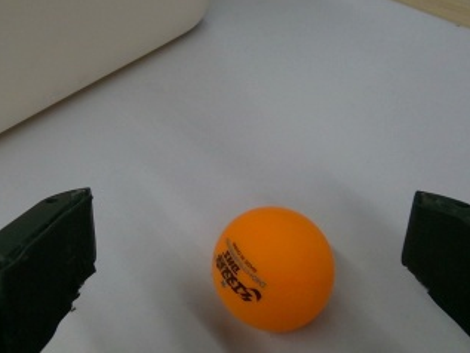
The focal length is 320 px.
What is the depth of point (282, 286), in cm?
9.1
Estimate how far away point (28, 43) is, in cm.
14.5
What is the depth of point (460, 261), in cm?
7.5
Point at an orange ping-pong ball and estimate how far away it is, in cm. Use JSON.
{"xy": [273, 267], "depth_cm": 9.2}
